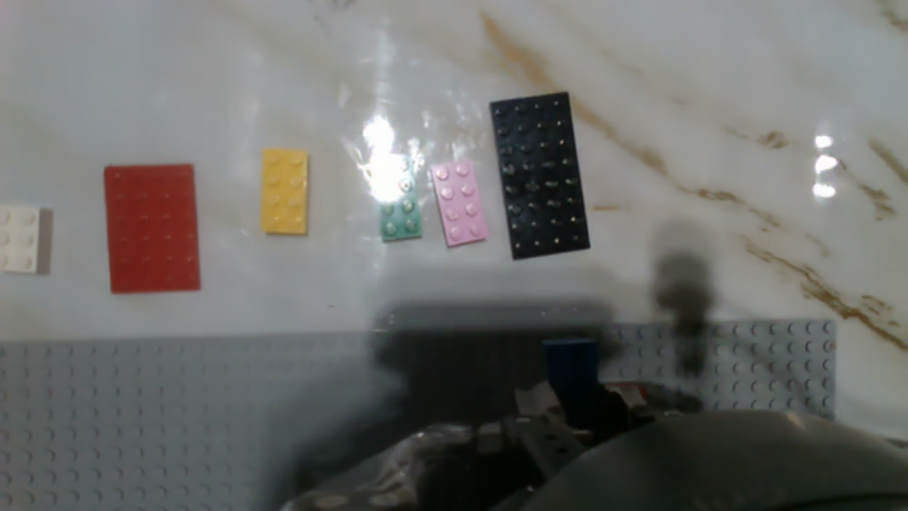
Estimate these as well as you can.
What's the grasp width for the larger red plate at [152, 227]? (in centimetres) Approximately 3.2 centimetres.
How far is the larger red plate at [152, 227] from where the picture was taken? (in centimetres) It's about 24.3 centimetres away.
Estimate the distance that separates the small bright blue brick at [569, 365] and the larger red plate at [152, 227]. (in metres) I'd say 0.163 metres.
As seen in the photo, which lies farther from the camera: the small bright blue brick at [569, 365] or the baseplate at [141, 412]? Looks like the baseplate.
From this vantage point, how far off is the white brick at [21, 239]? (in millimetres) 234 millimetres.
